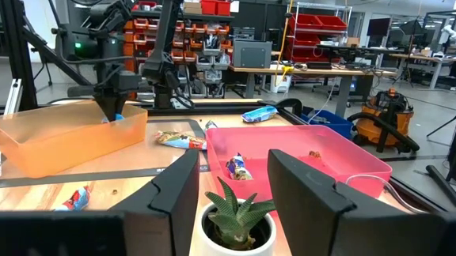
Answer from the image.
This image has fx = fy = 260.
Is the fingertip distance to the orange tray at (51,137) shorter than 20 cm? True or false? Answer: False.
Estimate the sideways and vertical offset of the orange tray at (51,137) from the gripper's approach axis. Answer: Left 26.9 cm; down 12.5 cm.
